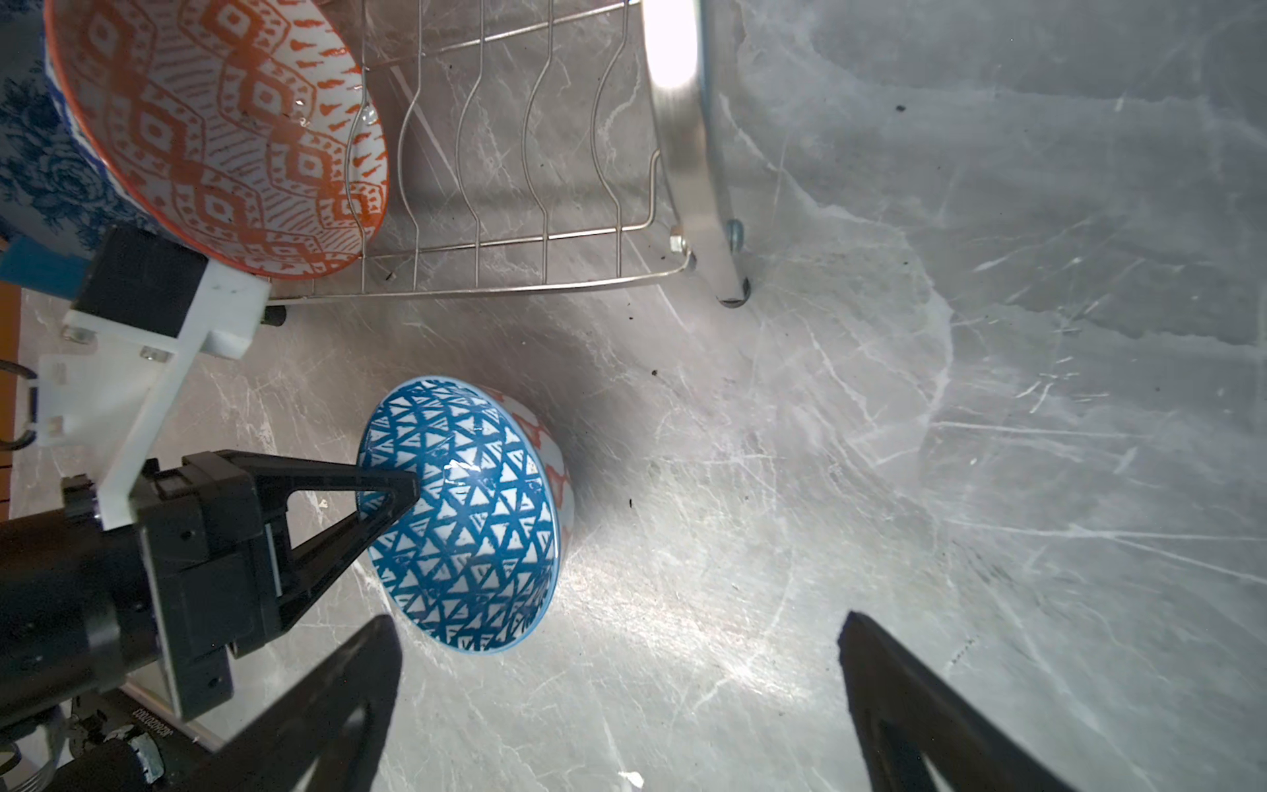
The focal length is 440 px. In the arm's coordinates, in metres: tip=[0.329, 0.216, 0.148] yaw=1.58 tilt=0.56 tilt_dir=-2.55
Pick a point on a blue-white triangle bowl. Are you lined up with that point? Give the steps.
Blue-white triangle bowl: pixel (474, 521)
Spot straight below the gripper: (703, 490)
Offset right in the picture ~ -0.120 m
Offset up in the picture ~ -0.019 m
Picture right, in the arm's axes = (cos(yaw), sin(yaw)) = (cos(1.58), sin(1.58)) = (-0.009, 1.000)
Picture up, in the arm's axes = (-sin(yaw), cos(yaw)) = (-1.000, -0.009)
Move = offset right * picture right + offset up * picture up = -0.120 * (-0.009, 1.000) + (-0.019) * (-1.000, -0.009) = (0.020, -0.120) m
New position = tip + move = (0.329, 0.216) + (0.020, -0.120) = (0.349, 0.096) m
Distance to move = sqrt(0.020**2 + (-0.120)**2) = 0.122 m
Lined up (within 0.02 m)? 0.122 >= 0.02, so no
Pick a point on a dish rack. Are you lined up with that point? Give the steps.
Dish rack: pixel (548, 239)
Spot straight below the gripper: (703, 490)
Offset right in the picture ~ -0.084 m
Offset up in the picture ~ 0.124 m
Picture right, in the arm's axes = (cos(yaw), sin(yaw)) = (cos(1.58), sin(1.58)) = (-0.009, 1.000)
Picture up, in the arm's axes = (-sin(yaw), cos(yaw)) = (-1.000, -0.009)
Move = offset right * picture right + offset up * picture up = -0.084 * (-0.009, 1.000) + 0.124 * (-1.000, -0.009) = (-0.123, -0.085) m
New position = tip + move = (0.329, 0.216) + (-0.123, -0.085) = (0.206, 0.131) m
Distance to move = sqrt((-0.123)**2 + (-0.085)**2) = 0.150 m
Lined up (within 0.02 m)? 0.150 >= 0.02, so no
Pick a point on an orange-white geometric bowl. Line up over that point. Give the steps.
Orange-white geometric bowl: pixel (218, 131)
Spot straight below the gripper: (703, 490)
Offset right in the picture ~ -0.207 m
Offset up in the picture ~ 0.159 m
Picture right, in the arm's axes = (cos(yaw), sin(yaw)) = (cos(1.58), sin(1.58)) = (-0.009, 1.000)
Picture up, in the arm's axes = (-sin(yaw), cos(yaw)) = (-1.000, -0.009)
Move = offset right * picture right + offset up * picture up = -0.207 * (-0.009, 1.000) + 0.159 * (-1.000, -0.009) = (-0.157, -0.208) m
New position = tip + move = (0.329, 0.216) + (-0.157, -0.208) = (0.172, 0.008) m
Distance to move = sqrt((-0.157)**2 + (-0.208)**2) = 0.261 m
Already lined up (within 0.02 m)? 0.261 >= 0.02, so no
